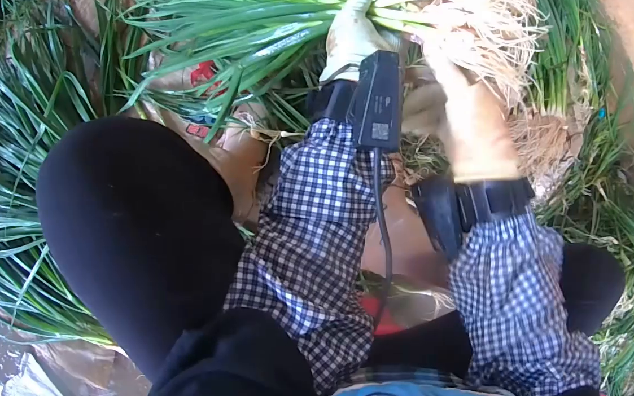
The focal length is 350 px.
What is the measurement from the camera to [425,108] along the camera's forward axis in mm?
293

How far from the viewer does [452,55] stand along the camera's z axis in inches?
9.95

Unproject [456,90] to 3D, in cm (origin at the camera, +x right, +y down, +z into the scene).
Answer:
(11.1, -8.9, 25.8)

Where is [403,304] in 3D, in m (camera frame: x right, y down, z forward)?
(0.173, 0.221, 0.680)

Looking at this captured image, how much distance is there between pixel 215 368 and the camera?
18.4 cm

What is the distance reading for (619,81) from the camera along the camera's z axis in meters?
0.806

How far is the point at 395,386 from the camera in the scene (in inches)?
7.61

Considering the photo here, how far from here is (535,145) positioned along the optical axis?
57.7 cm

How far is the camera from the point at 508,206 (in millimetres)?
246

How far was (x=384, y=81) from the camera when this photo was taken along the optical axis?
0.739 feet

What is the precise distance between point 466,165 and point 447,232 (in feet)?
0.192

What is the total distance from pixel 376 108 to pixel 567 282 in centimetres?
37.0

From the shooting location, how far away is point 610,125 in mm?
806

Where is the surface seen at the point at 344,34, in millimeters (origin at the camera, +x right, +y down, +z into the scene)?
(18, -139, 275)

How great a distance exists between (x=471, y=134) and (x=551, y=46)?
0.606 metres
